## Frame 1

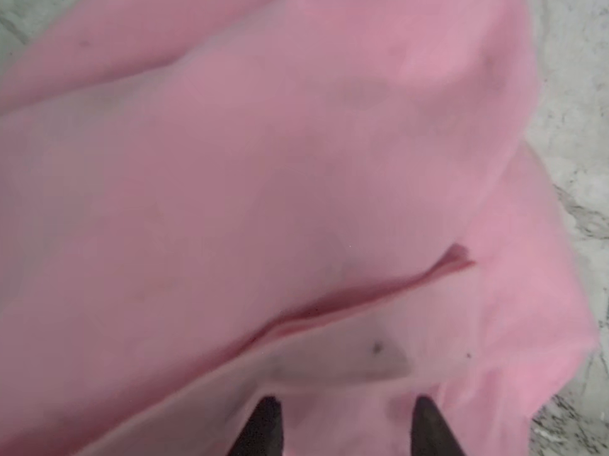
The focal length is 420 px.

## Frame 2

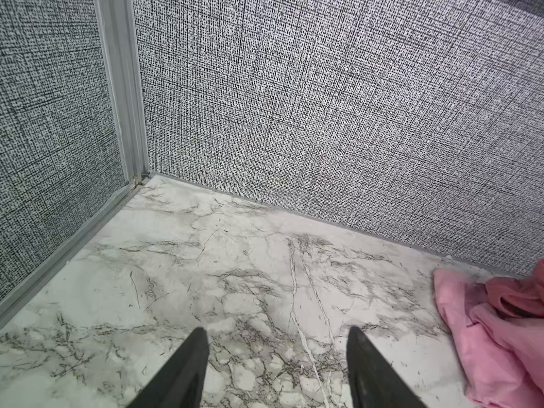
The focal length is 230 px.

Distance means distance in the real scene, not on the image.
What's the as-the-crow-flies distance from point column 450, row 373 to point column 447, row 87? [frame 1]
2.7 inches
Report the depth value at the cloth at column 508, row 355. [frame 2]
14.4 inches
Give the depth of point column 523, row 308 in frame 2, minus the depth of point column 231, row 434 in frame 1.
10.8 inches
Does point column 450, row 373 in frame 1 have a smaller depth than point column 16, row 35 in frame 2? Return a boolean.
true
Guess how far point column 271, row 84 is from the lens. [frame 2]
17.6 inches
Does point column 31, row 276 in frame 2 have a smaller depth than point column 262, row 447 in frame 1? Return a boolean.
false
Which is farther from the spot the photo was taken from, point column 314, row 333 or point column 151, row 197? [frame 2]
point column 151, row 197
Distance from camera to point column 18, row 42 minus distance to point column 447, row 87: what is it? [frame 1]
2.0 inches
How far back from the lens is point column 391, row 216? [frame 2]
23.1 inches
